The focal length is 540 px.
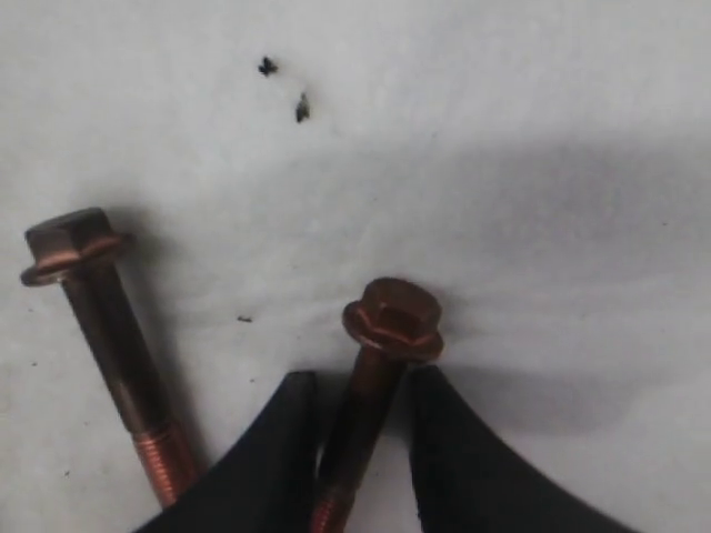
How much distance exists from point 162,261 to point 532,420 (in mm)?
88

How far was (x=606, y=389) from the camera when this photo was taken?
0.395ft

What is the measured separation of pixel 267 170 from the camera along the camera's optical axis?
11.0 cm

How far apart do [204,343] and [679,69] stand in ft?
0.36

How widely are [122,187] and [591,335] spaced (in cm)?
10.3

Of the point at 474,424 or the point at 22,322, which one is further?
the point at 22,322

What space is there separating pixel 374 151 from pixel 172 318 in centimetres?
5.6

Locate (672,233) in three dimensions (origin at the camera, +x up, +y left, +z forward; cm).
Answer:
(0.2, -6.4, 11.3)

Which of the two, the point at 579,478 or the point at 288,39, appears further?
the point at 579,478

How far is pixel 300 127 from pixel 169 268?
0.132 ft

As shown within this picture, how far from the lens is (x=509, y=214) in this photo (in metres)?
0.11

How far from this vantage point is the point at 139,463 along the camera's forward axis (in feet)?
0.41

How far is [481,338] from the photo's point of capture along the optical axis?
0.387 feet

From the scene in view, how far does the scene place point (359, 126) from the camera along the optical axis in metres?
0.11

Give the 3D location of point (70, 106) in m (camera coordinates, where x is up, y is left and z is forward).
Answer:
(0.027, 0.056, 0.107)

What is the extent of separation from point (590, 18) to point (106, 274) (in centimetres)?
10.4

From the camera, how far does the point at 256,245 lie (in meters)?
0.11

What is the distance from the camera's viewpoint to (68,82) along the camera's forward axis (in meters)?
0.11

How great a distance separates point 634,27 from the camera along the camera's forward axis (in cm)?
10.4

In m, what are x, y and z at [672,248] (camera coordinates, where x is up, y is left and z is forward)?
(-0.001, -0.064, 0.113)

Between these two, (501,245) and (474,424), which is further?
(501,245)
